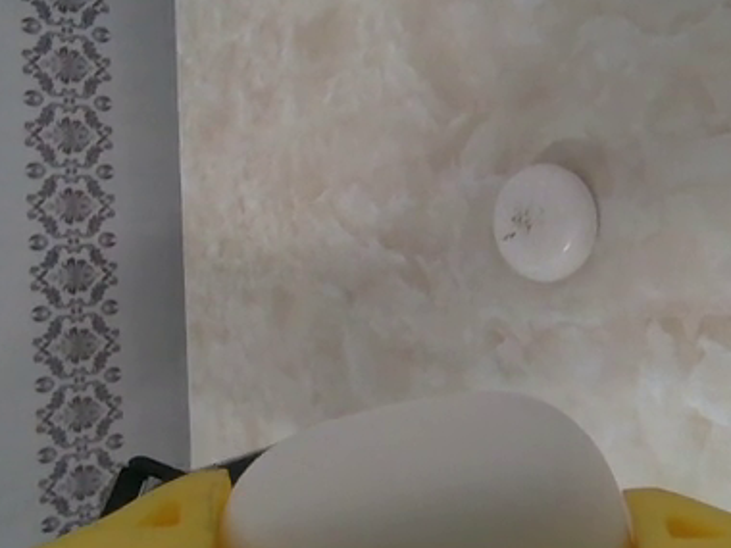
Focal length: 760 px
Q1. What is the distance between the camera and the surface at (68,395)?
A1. 67.5 cm

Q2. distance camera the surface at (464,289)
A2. 37.7 cm

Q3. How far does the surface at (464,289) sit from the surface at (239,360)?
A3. 25.8 cm

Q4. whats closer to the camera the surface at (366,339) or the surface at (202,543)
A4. the surface at (202,543)

